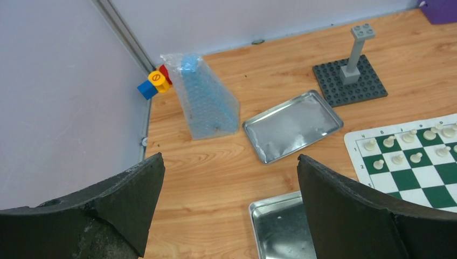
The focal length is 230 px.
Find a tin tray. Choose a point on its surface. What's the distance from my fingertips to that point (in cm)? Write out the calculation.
Where the fingertips would meet: pixel (230, 159), depth ≈ 14.9 cm
Tin tray: pixel (292, 125), depth ≈ 51.8 cm
Forward = object depth - fingertip depth = 51.8 - 14.9 = 36.9 cm
Right of the fingertips ≈ 13.5 cm
Down from the fingertips ≈ -3.2 cm
Straight-line distance = sqrt(forward^2 + right^2 + down^2) = sqrt(36.9^2 + 13.5^2 + (-3.2)^2) = 39.4 cm
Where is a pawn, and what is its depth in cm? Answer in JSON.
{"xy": [442, 151], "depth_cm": 42.1}
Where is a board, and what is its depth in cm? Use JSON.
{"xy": [421, 183], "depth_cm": 40.8}
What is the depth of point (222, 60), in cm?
67.2
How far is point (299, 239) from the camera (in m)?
0.40
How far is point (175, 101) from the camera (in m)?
0.63
